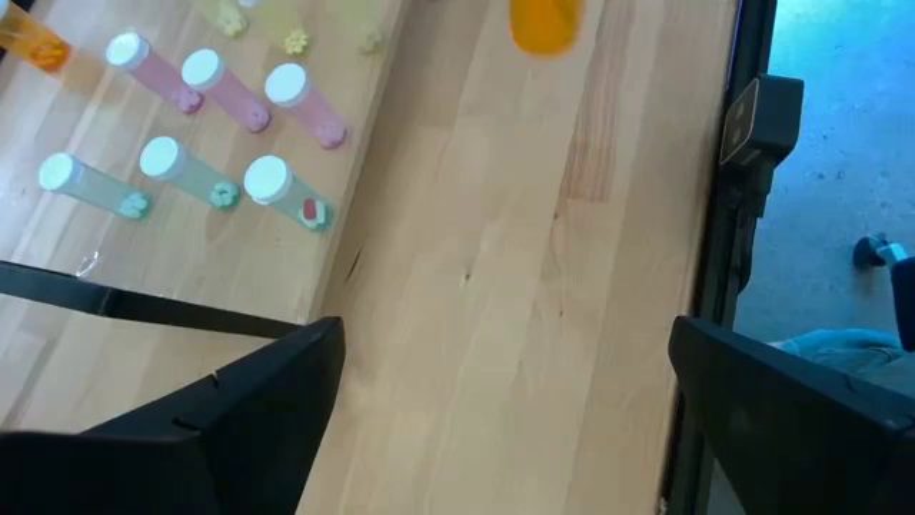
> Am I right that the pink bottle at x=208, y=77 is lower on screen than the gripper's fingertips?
nope
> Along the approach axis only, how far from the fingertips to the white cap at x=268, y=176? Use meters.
0.163 meters
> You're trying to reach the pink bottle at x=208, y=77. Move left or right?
left
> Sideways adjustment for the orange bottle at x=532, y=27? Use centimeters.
right by 4.7 centimeters
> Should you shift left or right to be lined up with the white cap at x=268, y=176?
left
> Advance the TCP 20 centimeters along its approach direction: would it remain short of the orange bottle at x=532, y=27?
yep
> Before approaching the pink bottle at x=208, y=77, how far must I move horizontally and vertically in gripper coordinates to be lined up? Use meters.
left by 0.171 meters, then up by 0.065 meters
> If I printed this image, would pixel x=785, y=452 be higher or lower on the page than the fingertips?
lower
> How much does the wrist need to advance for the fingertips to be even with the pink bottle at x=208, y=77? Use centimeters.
21.4 centimeters
